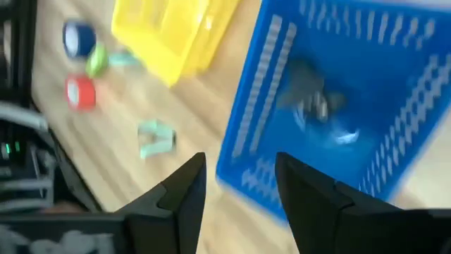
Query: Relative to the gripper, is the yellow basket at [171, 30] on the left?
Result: Yes
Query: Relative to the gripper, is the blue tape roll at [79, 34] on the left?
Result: Yes
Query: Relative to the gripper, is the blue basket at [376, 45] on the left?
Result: No
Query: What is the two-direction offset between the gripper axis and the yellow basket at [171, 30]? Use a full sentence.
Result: To center the yellow basket at [171, 30] on the tool axis, the gripper moves 0.073 m to the left and 0.067 m up.
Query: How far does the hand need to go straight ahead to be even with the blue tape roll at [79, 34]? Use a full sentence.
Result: The approach depth from the fingertips to the blue tape roll at [79, 34] is about 0.287 m.
